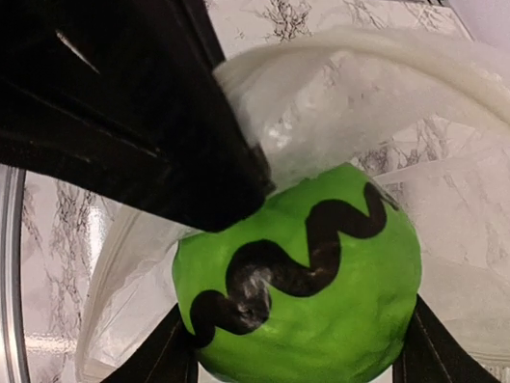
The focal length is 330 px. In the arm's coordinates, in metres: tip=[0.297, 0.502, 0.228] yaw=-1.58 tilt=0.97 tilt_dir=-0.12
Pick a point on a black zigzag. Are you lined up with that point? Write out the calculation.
Black zigzag: at (294, 280)
Where the gripper would land if lowered vertically: (288, 317)
Error right in the image ≈ -0.005 m
Error up in the image ≈ 0.008 m
Image right, in the arm's axes = (cos(yaw), sin(yaw)) = (cos(-1.58), sin(-1.58)) = (-0.009, -1.000)
Image up, in the arm's axes = (-sin(yaw), cos(yaw)) = (1.000, -0.009)
Move = error right · image right + error up · image up = -0.005 · (-0.009, -1.000) + 0.008 · (1.000, -0.009) = (0.008, 0.005) m
Goal = tip + move = (0.297, 0.502) + (0.008, 0.005) = (0.305, 0.507) m
Length of the move = √(0.008² + 0.005²) = 0.009 m
Lined up (within 0.02 m)? 0.009 < 0.02, so yes
